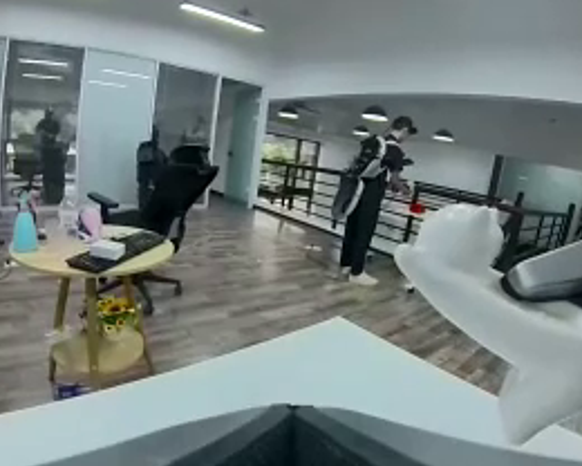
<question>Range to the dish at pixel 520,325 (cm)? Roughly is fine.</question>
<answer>16 centimeters.</answer>
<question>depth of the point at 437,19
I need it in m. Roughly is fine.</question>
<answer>3.44 meters.</answer>
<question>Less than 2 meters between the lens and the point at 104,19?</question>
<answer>No.</answer>
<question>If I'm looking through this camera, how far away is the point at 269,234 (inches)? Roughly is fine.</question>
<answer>182 inches.</answer>
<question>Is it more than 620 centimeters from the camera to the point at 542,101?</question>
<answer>No.</answer>
